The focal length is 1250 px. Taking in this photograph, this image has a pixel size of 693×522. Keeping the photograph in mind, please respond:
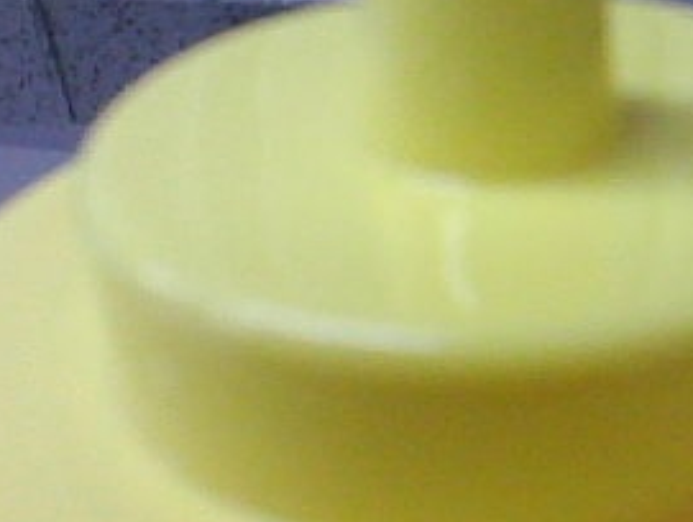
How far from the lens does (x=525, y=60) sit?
0.218 ft

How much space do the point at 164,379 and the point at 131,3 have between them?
0.28m

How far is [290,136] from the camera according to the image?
7.4cm

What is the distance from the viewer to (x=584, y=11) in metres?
0.07

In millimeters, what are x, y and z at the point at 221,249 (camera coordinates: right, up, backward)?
(-6, 1, -65)

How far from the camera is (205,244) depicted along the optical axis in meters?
0.07

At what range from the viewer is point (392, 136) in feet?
0.23

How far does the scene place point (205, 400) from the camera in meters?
0.06

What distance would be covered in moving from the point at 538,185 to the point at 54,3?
289 mm

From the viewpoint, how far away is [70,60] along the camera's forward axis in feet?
1.13

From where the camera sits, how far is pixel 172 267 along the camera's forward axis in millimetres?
65

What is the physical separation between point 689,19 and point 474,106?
28 millimetres

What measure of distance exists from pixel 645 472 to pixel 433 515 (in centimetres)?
1.1

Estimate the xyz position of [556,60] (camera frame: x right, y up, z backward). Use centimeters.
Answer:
(1.1, 1.1, -6.7)

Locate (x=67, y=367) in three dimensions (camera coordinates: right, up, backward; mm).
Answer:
(-16, -6, -74)

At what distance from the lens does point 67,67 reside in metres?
0.35
